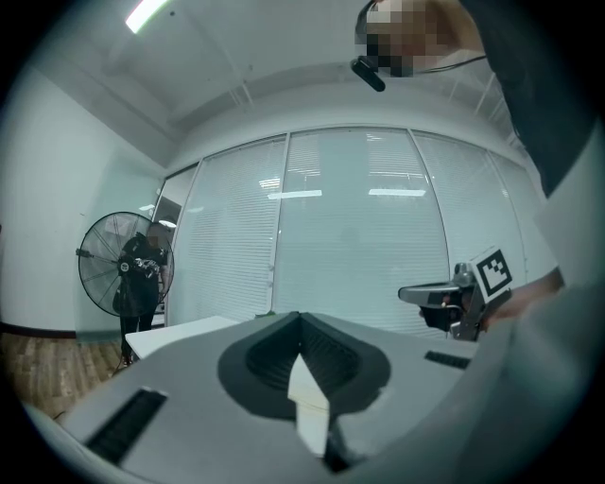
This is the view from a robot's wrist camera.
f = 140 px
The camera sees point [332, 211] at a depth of 0.876 m.
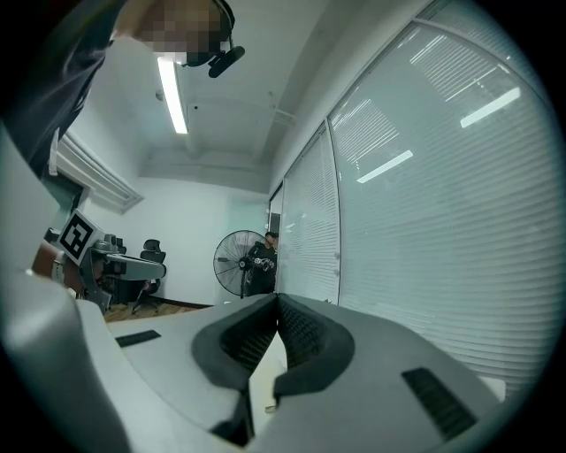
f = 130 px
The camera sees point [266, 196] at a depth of 2.897 m.
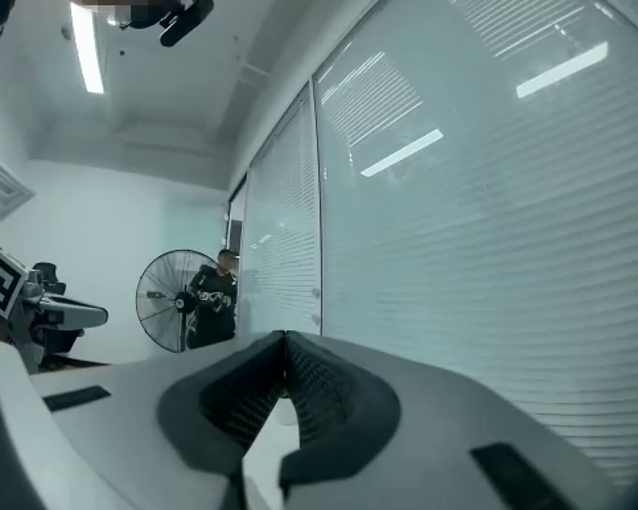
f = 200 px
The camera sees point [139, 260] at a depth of 1.848 m.
